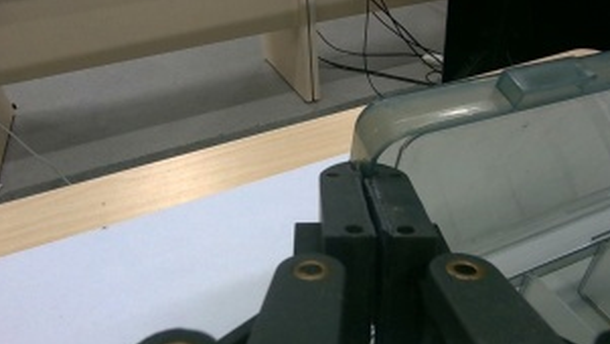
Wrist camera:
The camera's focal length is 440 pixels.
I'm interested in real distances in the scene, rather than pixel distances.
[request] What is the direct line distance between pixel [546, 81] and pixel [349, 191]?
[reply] 0.05 m.
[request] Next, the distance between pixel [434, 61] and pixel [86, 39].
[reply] 1.43 m.
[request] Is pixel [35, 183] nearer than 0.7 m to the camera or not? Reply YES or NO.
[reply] NO.
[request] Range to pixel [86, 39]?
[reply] 1.38 m.
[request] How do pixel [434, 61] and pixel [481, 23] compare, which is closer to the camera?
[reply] Pixel [481, 23].
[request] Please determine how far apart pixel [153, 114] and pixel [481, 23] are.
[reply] 1.29 m.
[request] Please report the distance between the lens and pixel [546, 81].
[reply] 0.10 m.
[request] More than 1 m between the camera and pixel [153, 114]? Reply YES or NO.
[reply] YES.
